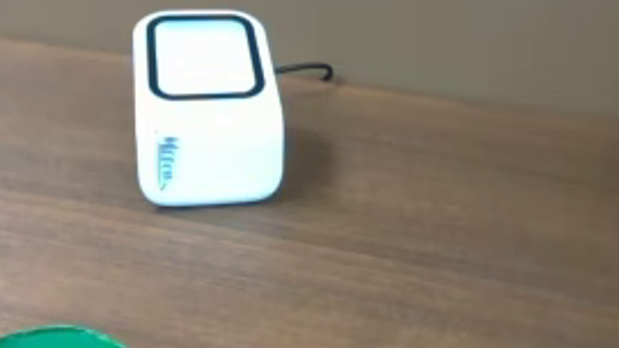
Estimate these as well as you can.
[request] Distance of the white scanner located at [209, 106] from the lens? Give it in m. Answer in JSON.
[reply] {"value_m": 0.449}
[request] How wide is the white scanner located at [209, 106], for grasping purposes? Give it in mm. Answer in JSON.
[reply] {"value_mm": 87}
